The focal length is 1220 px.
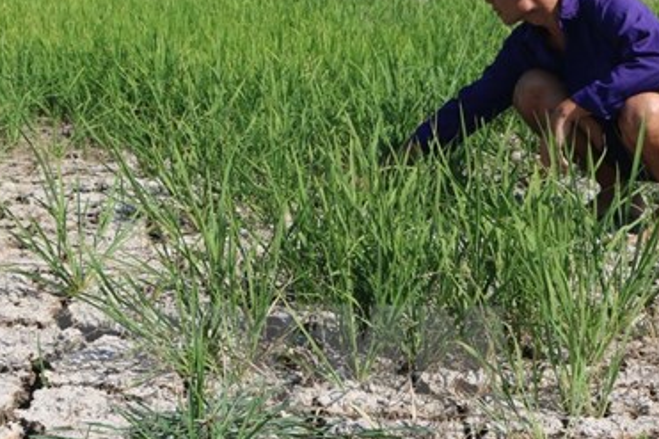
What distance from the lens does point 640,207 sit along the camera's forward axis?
2.99 m

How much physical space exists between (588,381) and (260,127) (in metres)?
1.17

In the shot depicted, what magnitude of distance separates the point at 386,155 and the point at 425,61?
1131 millimetres

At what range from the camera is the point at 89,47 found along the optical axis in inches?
166

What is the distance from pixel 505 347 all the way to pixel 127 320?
23.8 inches

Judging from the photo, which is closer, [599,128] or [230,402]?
[230,402]

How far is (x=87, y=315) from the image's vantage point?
2.31 metres

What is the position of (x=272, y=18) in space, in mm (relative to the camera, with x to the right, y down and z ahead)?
(-247, -874, 5293)

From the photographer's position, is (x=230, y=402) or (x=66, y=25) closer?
(x=230, y=402)

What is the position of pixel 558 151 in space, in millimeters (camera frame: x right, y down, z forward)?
(424, -125, 2283)

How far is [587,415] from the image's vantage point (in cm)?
194

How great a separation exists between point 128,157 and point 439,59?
45.2 inches

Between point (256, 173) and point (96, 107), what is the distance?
3.47 ft

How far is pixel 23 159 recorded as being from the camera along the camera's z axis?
3.47 metres

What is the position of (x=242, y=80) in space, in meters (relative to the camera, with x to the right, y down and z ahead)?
(-0.24, -0.39, 3.39)

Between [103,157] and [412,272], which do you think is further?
[103,157]

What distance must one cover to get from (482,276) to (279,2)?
4.40m

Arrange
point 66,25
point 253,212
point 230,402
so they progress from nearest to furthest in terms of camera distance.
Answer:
point 230,402, point 253,212, point 66,25

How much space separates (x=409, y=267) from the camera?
6.50 feet

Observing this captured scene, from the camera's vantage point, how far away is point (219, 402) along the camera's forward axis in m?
1.74

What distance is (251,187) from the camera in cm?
256

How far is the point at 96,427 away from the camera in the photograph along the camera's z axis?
73.1 inches

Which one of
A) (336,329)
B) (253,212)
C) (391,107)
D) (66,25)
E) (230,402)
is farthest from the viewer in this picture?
(66,25)
